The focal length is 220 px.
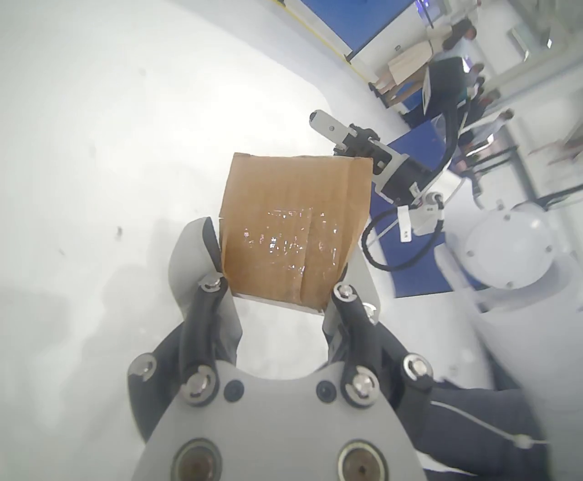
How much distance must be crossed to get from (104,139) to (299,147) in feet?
1.060

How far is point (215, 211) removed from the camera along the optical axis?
0.262 meters

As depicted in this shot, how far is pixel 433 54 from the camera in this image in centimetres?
293.9

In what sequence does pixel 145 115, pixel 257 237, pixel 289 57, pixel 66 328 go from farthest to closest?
pixel 289 57 → pixel 145 115 → pixel 66 328 → pixel 257 237

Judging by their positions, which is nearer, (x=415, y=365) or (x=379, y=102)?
(x=415, y=365)

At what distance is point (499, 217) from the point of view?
7.59 inches

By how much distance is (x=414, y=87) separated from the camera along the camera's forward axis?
3360 mm

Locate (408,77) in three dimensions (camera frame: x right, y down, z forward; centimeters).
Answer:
(196.5, -255.1, 326.4)

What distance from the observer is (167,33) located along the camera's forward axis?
0.292 meters

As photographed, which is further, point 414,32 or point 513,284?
point 414,32

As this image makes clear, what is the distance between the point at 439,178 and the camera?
228 millimetres

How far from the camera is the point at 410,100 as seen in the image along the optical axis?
3.889 metres

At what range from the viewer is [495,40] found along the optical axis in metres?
3.819

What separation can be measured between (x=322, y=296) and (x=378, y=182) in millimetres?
197

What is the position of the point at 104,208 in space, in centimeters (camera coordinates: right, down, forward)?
(-15.8, -2.8, 18.7)

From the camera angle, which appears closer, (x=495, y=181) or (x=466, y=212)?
(x=466, y=212)

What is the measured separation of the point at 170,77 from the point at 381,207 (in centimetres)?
50.3

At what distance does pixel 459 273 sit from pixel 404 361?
0.219 metres

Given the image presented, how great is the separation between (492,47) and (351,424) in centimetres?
705.1

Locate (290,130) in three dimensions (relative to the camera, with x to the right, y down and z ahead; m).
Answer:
(0.014, -0.217, 0.428)

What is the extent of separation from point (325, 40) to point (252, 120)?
351.8cm

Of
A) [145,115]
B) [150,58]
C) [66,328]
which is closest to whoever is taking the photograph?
[66,328]

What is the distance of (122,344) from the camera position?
16.8 cm
